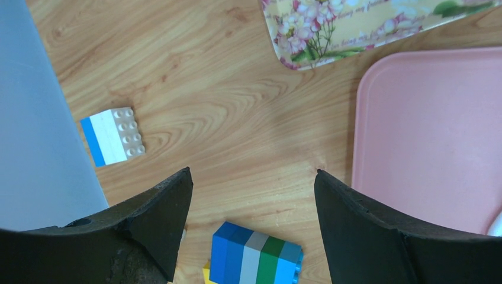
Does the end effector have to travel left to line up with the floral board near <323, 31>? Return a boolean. False
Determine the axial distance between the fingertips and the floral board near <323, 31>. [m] 0.144 m from the fingertips.
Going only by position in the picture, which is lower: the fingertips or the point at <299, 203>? In the picture, the point at <299, 203> appears lower than the fingertips.
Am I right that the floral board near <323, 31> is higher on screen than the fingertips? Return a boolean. True.
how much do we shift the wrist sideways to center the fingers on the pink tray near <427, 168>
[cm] Probably 15.4 cm right.
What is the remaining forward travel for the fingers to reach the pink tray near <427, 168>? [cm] Still 4.5 cm.
